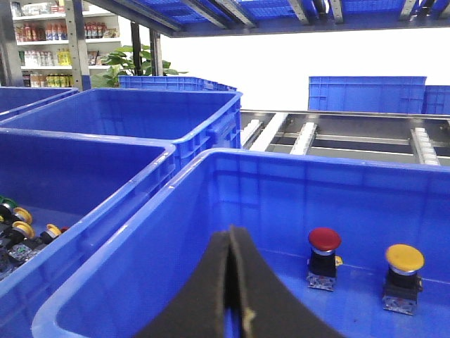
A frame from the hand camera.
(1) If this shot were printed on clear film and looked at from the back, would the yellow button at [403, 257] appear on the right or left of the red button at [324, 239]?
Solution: left
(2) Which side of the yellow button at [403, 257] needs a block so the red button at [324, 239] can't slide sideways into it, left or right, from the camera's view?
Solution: left
